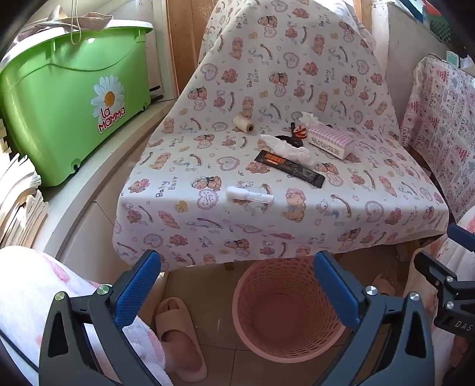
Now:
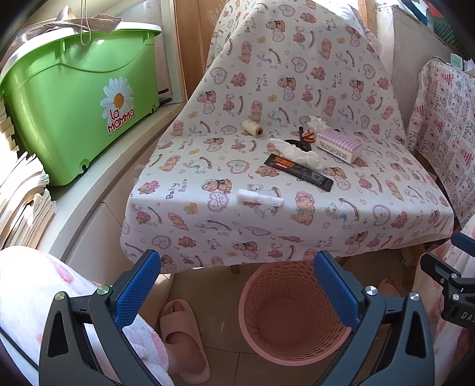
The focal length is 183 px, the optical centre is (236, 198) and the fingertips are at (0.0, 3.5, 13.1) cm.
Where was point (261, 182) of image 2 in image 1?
[251, 179]
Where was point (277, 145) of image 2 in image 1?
[267, 142]
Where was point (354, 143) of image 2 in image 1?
[347, 139]
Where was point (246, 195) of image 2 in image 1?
[236, 192]
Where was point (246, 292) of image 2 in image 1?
[239, 289]
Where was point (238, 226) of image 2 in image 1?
[228, 223]
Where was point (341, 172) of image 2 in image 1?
[333, 168]
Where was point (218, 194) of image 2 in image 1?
[208, 192]
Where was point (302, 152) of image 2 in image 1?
[293, 148]
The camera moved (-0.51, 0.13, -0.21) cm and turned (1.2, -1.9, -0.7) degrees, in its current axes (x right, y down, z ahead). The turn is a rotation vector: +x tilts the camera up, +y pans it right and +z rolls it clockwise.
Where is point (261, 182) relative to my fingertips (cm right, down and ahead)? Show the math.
In image 1: (251, 179)
Lens distortion: small
With the camera's turn undone = (251, 179) rotated by (-1.2, 1.9, 0.7) degrees = (257, 183)
Parallax in x = 257 - 261 = -4 px, too small to triangulate
Depth by eye ≈ 22.8 cm
Right of the camera = (x - centre x) · depth / focal length = (261 - 236) · 22.8 / 183 = 3.1 cm
Down from the camera = (y - centre y) · depth / focal length = (182 - 198) · 22.8 / 183 = -2.0 cm
Offset = (right, down, depth) - fingertips = (3.1, -2.0, 22.8) - (0.0, 3.5, 13.1) = (3.1, -5.5, 9.7) cm
Would the fingertips close on that exact spot? no
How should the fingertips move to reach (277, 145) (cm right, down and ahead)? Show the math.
In image 1: (267, 142)
Lens distortion: small
With the camera's turn undone = (267, 142) rotated by (-1.2, 1.9, 0.7) degrees = (274, 146)
Parallax in x = 274 - 277 = -3 px, too small to triangulate
Depth by eye ≈ 25.6 cm
Right of the camera ≈ 6.0 cm
Down from the camera ≈ -7.7 cm
Offset = (right, down, depth) - fingertips = (6.0, -7.7, 25.6) - (0.0, 3.5, 13.1) = (6.0, -11.2, 12.5) cm
Would the fingertips close on that exact spot? no
